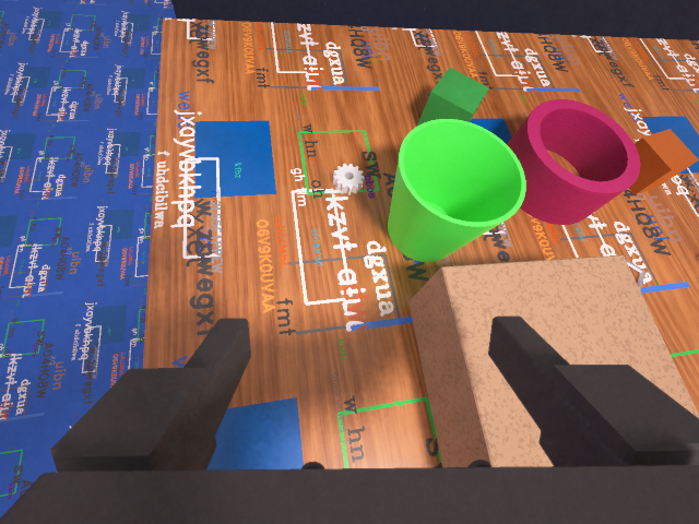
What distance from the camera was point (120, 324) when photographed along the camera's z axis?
1.115 meters

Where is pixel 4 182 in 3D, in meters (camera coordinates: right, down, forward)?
(-1.179, -0.271, 1.248)

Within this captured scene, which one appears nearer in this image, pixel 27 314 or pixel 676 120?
pixel 676 120

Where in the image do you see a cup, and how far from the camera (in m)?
[452,186], 0.283 m

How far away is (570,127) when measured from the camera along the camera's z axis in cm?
32.9

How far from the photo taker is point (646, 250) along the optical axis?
1.057ft

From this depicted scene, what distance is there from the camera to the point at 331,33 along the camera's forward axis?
1.249 feet

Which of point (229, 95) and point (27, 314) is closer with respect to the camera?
point (229, 95)

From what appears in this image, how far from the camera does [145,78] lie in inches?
60.21

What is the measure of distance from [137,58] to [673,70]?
72.40 inches

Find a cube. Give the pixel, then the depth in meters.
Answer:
[453,98], 0.308 meters

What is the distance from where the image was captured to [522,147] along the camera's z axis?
0.976 feet

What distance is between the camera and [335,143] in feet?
1.051

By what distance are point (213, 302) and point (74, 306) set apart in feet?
3.786

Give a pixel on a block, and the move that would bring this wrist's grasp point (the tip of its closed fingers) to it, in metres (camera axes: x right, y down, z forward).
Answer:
[661, 159], offset (0.264, -0.121, 0.164)

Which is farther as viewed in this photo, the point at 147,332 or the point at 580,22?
the point at 580,22

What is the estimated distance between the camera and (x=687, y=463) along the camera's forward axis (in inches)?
3.19

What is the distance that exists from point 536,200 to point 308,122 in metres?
0.207

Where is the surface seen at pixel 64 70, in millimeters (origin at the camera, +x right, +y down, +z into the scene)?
(-1158, -780, 1483)

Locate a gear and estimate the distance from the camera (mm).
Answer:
(347, 179), 295 mm

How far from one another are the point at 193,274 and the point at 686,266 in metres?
0.411

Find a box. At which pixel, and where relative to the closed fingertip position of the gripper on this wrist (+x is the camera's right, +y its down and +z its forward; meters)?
(561, 310), offset (0.113, -0.004, 0.054)
